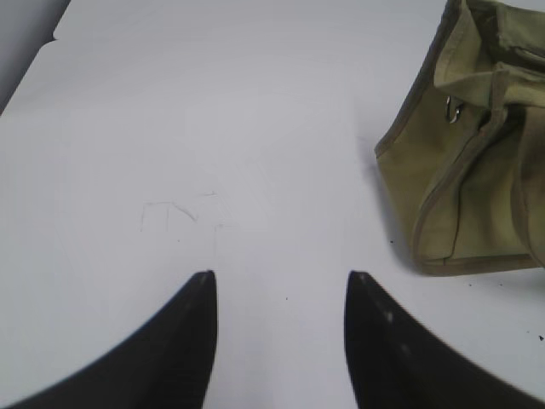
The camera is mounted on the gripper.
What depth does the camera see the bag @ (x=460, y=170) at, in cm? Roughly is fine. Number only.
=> 32
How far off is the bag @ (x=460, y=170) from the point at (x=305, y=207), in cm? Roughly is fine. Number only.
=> 17
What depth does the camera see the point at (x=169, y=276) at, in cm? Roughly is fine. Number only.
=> 38
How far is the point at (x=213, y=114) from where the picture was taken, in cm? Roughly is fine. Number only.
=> 54
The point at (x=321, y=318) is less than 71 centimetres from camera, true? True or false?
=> True.
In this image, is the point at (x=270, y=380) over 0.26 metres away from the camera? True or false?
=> True.
